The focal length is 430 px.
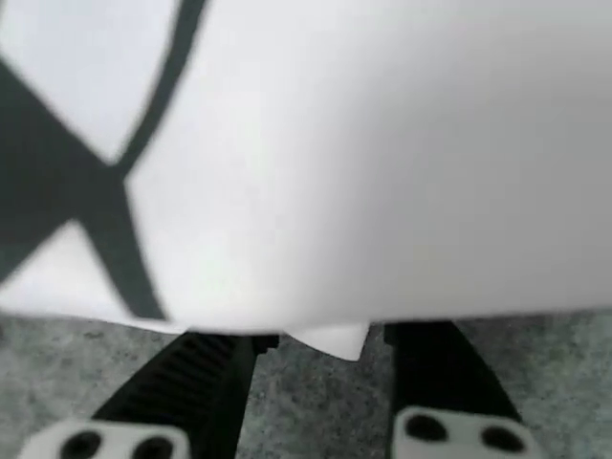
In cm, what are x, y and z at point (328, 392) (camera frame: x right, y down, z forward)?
(1.0, 4.8, 12.5)

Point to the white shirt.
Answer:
[382,143]

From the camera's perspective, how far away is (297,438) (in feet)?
0.425

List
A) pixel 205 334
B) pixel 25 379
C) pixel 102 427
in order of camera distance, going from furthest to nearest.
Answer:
pixel 25 379 → pixel 205 334 → pixel 102 427

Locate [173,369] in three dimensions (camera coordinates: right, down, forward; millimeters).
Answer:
(-26, 31, 94)

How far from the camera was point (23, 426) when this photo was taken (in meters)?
0.131

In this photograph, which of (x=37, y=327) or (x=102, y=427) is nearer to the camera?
(x=102, y=427)

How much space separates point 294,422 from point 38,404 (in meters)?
0.076

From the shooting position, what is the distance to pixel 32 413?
12.9 cm

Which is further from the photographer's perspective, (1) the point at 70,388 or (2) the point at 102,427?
(1) the point at 70,388

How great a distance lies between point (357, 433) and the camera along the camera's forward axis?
12.9 cm

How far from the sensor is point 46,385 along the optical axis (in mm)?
127

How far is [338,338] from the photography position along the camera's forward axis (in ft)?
0.389

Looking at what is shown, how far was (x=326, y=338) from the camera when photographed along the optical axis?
119 millimetres

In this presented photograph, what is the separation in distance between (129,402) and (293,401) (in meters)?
0.055

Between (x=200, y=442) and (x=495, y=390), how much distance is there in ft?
0.182

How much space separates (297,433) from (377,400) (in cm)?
2.6

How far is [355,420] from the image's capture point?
0.419 ft
